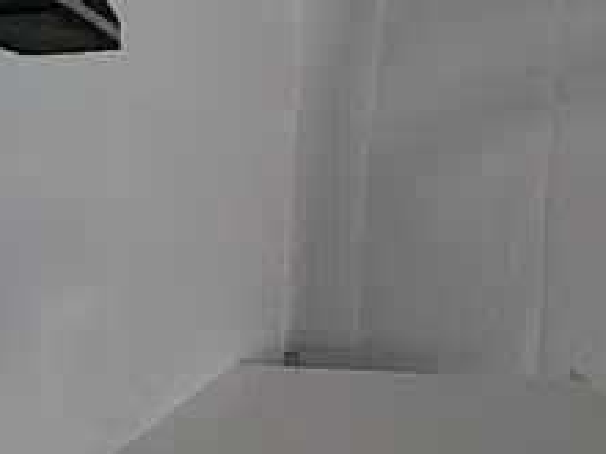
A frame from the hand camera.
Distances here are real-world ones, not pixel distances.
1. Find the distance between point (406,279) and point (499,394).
Roughly 385 mm.
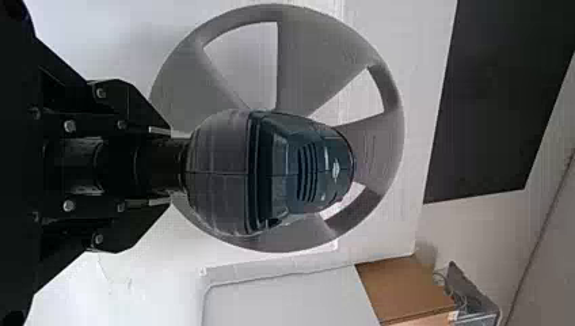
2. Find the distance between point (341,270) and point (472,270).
Roughly 881 mm.
